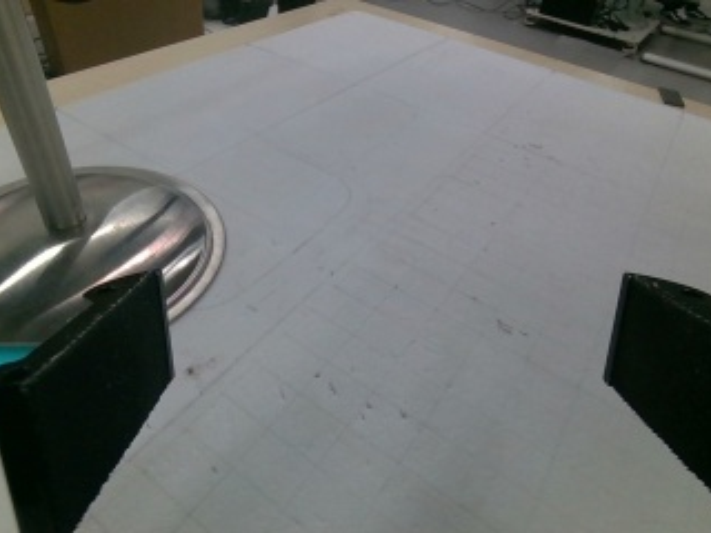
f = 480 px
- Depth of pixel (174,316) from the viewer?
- 21.6 cm
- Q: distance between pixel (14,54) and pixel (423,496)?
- 22.2 cm
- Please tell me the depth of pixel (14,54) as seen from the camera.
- 17.6 cm
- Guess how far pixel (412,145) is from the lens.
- 36.0 cm
